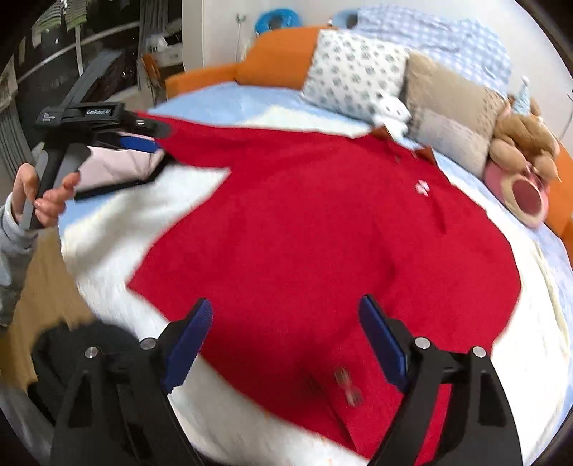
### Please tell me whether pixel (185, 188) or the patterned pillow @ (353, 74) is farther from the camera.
The patterned pillow @ (353, 74), by depth.

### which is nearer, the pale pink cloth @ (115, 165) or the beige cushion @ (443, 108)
The closer one is the pale pink cloth.

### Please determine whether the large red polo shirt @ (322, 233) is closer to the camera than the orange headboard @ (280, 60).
yes

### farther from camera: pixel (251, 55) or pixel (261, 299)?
Pixel (251, 55) is farther.

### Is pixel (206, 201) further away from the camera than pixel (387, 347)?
yes

